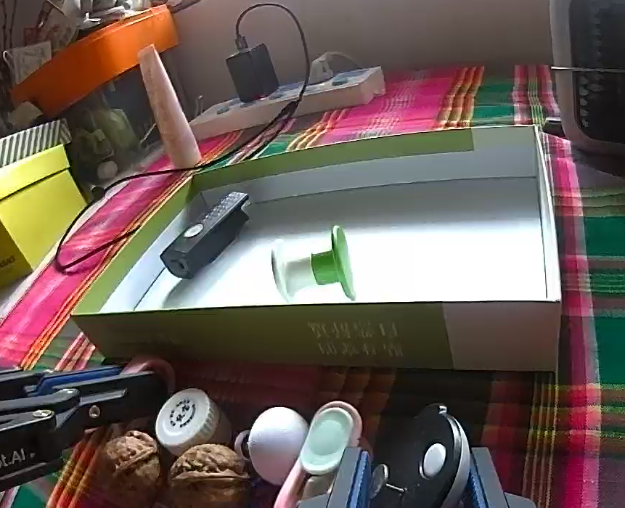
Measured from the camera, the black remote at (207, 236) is 267 mm away.
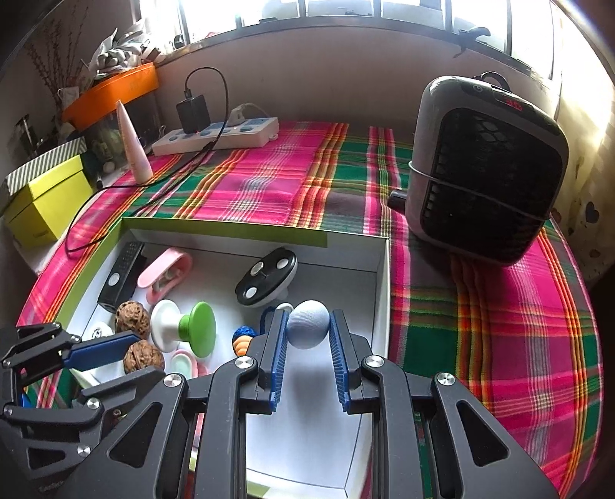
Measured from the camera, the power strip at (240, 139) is 313 mm away.
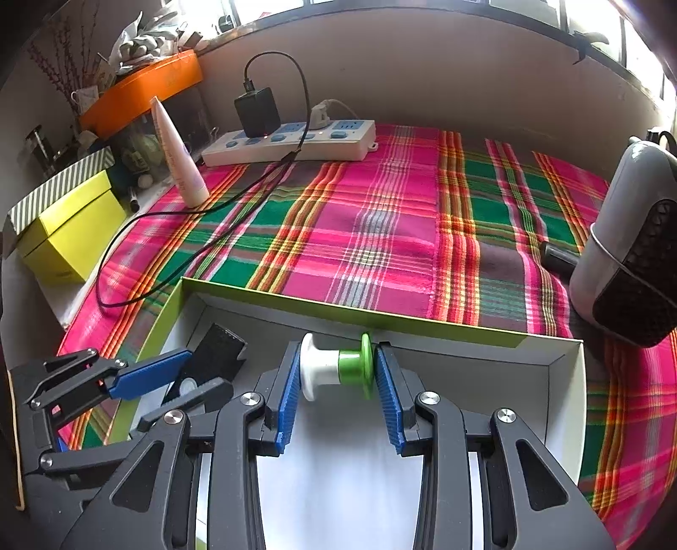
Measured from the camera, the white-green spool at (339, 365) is 109 mm away.
